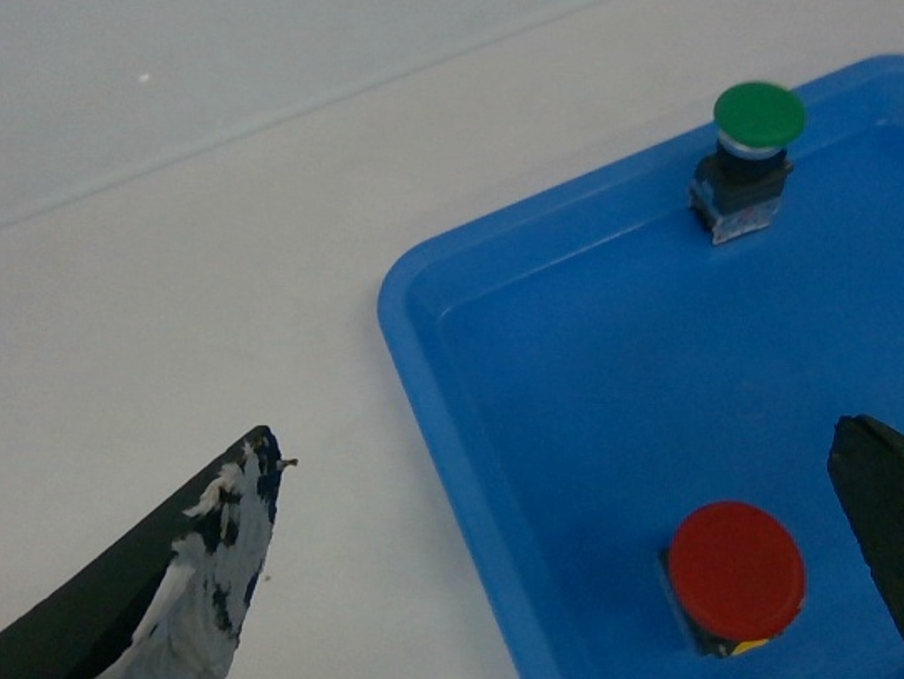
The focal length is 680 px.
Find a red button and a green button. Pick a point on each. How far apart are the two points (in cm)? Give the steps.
Red button: at (738, 571), depth ≈ 18.9 cm
Green button: at (759, 112), depth ≈ 28.0 cm
Offset in the image plane ≈ 15.9 cm
Depth offset = 28.0 - 18.9 = 9.1 cm
Straight-line distance = √(offset in the image plane² + depth offset²) = √(15.9² + 9.1²) = 18.3 cm
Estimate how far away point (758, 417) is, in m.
0.290
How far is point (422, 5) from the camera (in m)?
0.434
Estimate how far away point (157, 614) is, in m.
0.068
